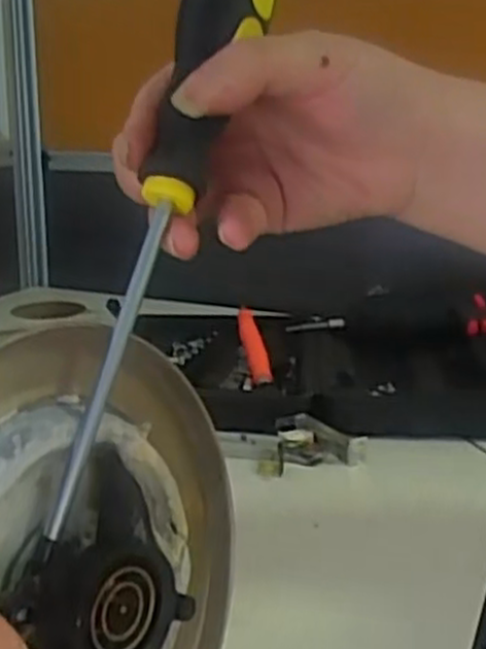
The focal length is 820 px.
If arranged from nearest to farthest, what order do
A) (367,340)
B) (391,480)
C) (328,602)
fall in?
(328,602) < (391,480) < (367,340)

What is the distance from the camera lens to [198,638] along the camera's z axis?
30.5 centimetres

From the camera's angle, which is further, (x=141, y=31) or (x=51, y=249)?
(x=51, y=249)

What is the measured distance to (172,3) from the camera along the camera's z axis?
0.86 metres

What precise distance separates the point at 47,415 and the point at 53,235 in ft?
2.66

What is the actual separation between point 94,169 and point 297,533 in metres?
0.60

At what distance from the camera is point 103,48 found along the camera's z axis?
0.94 m

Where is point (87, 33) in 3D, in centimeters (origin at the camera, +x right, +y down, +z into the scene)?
(-18.1, -33.8, 92.9)

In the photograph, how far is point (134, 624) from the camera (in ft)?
0.77

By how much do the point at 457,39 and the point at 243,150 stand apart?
0.62 meters

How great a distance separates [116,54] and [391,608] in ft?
2.46

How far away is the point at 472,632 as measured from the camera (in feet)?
1.19

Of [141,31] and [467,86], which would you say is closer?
[467,86]

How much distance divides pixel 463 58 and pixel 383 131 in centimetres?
63.7

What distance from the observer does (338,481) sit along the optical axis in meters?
0.50

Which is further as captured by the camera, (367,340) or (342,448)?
(367,340)

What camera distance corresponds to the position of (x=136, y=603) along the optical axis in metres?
0.23

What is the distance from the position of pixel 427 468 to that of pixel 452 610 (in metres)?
0.15

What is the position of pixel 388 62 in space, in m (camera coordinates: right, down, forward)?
(0.051, -0.092, 0.282)

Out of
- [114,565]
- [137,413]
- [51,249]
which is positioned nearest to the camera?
[114,565]

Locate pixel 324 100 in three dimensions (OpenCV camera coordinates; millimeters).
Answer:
(27, -75, 270)

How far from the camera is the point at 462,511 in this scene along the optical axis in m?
0.46

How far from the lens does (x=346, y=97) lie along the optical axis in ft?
0.89
